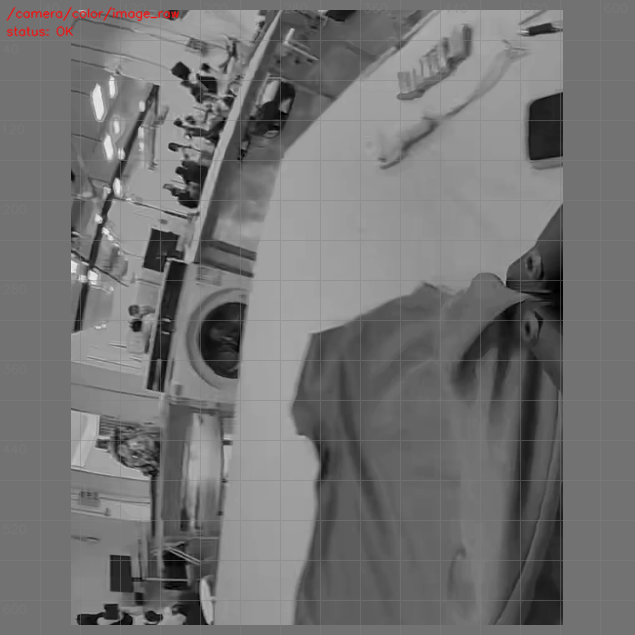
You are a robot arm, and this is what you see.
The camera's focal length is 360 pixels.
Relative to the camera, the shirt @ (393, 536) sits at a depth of 0.36 m.
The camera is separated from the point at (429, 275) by 0.40 m.
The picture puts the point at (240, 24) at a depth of 3.85 m.
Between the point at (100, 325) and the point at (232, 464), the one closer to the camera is the point at (232, 464).
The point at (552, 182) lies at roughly 0.26 m from the camera.
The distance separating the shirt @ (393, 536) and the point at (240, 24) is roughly 5.73 m.
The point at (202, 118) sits 5.77 m from the camera.
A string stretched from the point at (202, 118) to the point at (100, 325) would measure 5.27 m.
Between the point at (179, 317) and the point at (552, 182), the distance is 1.44 m.
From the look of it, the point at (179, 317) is 1.46 m from the camera.
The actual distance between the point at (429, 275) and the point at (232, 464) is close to 0.87 m.
